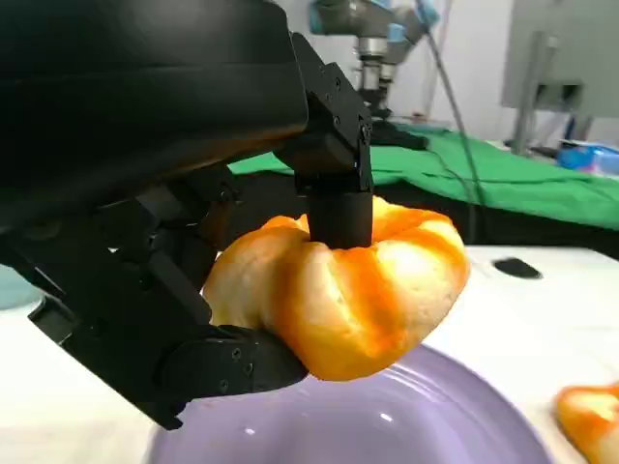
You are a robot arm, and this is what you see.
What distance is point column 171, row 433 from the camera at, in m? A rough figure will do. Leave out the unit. 0.20
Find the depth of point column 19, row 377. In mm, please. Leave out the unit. 246
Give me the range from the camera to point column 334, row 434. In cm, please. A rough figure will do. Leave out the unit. 22
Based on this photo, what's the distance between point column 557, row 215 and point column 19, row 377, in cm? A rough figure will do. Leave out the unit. 63
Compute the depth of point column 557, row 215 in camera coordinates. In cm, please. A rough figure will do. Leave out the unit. 55
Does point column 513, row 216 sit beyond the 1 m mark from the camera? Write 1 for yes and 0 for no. 0
